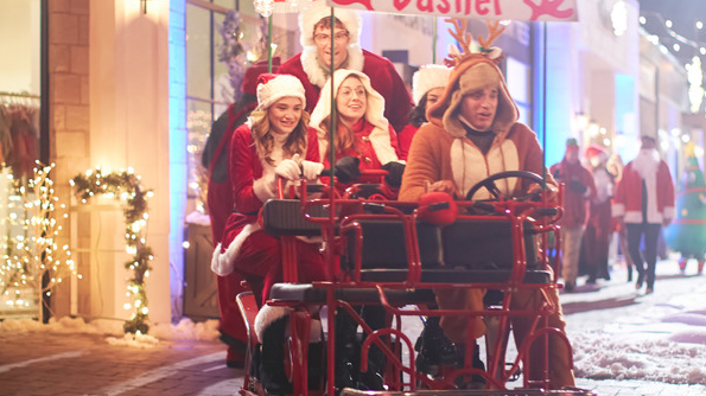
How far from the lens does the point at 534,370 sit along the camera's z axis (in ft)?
16.2

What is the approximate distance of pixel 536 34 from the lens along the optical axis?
28.6 m

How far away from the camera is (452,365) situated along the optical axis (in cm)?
530

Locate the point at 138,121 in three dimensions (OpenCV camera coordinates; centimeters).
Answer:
(-187, -67, 1100)

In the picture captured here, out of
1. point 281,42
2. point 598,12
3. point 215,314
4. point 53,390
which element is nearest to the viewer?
point 53,390

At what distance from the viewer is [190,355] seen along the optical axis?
31.1 feet

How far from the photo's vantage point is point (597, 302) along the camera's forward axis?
14656 mm

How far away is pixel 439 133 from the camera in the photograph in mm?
5061

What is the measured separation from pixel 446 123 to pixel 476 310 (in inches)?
34.2

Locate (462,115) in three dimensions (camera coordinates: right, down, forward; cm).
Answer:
(44, -33, 508)

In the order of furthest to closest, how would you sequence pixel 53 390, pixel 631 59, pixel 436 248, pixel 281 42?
pixel 631 59
pixel 281 42
pixel 53 390
pixel 436 248

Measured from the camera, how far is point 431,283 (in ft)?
14.6

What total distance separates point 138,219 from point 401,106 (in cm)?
413

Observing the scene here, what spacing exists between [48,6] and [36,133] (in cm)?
115

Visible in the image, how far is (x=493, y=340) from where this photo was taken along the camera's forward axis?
15.7ft

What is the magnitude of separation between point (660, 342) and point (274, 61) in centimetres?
377

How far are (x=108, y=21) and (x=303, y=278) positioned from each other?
6.06 meters

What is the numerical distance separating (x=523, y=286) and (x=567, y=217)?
1201cm

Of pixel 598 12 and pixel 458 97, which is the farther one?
pixel 598 12

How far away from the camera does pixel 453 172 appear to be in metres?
5.00

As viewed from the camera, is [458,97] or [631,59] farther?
[631,59]

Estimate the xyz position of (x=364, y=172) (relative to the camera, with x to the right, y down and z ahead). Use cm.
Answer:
(5, -11, 529)

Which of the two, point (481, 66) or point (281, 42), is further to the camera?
point (281, 42)
